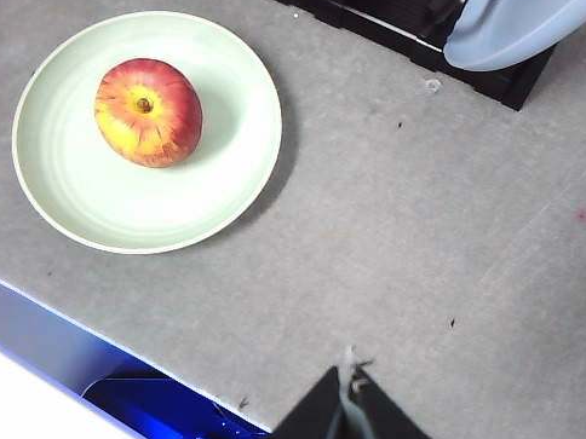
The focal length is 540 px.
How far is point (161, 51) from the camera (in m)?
0.441
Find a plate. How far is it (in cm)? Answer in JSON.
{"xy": [205, 156], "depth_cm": 42.4}
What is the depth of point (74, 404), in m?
0.381
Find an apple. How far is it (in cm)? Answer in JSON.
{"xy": [148, 111], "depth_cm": 37.1}
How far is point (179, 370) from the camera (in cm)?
39.1
